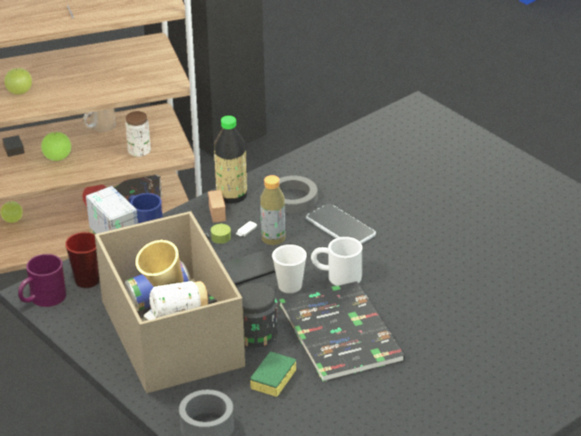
Find the distance between the jar at (177, 298) and the camera. Answer in a sentence.
Answer:
Measured from the camera, the jar at (177, 298) is 3.05 meters away.
Please tell me the depth of the bottle at (231, 163) as seen from the camera. Answer in a sentence.
Answer:
Along the camera's viewing axis, the bottle at (231, 163) is 3.53 meters out.
I'd like the distance from the camera to the cap at (221, 233). Answer in a sentence.
Answer:
The z-distance from the camera to the cap at (221, 233) is 3.47 meters.
Depth estimate for the phone at (339, 223), please. Answer in a sentence.
Answer:
The phone at (339, 223) lies at roughly 3.51 meters from the camera.
Find the distance between pixel (418, 395) and the camera. Answer in a sentence.
Answer:
Pixel (418, 395) sits 3.08 meters from the camera.
